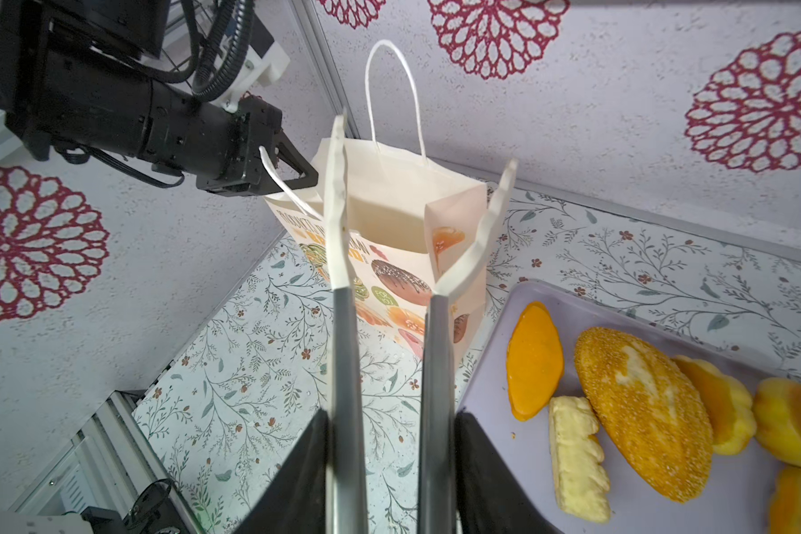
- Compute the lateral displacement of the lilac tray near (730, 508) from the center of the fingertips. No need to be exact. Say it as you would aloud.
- thirty-four centimetres right
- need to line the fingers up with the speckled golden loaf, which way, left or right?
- right
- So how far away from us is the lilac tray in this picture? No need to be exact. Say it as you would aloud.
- thirty-one centimetres
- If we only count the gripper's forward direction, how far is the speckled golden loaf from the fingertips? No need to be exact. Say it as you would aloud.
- fifteen centimetres
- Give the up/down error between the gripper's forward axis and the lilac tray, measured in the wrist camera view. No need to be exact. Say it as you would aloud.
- twenty-six centimetres down
